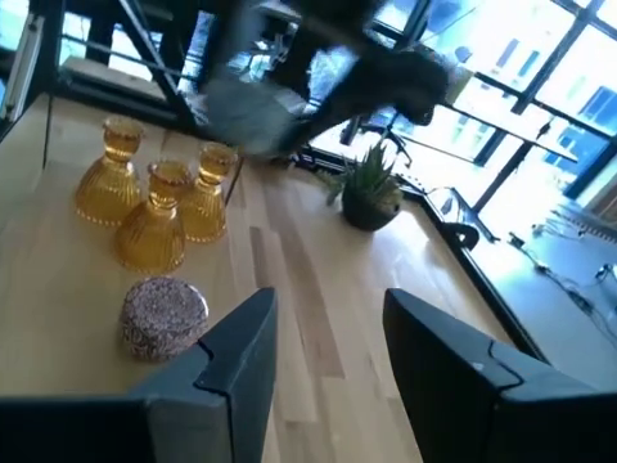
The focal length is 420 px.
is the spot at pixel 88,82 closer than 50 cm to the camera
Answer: no
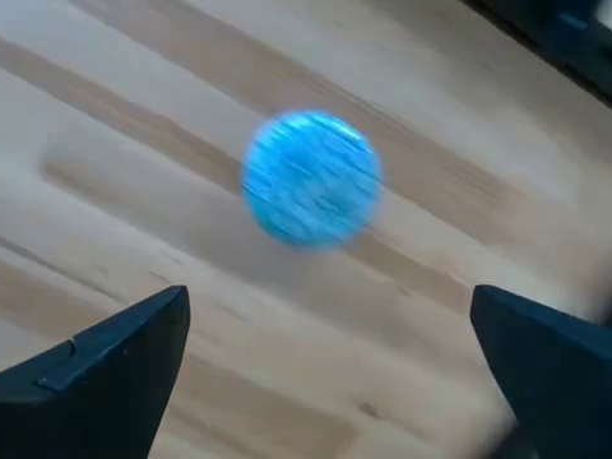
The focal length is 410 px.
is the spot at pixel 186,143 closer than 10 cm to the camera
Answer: no
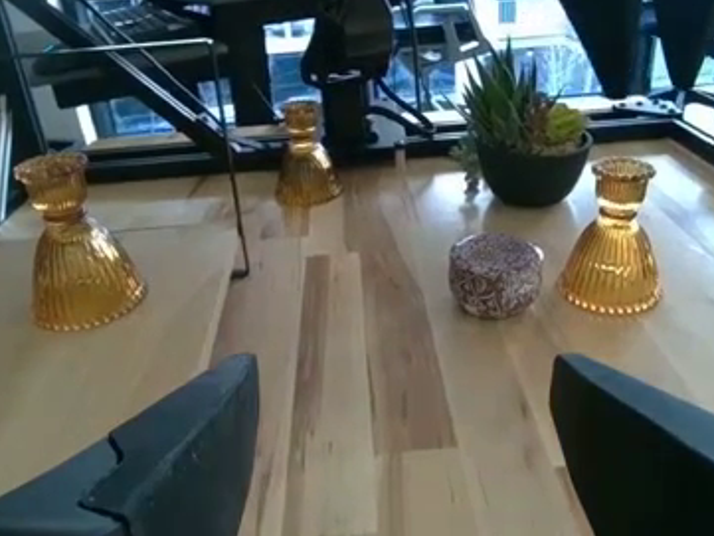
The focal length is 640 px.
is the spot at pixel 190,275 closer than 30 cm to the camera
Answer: no
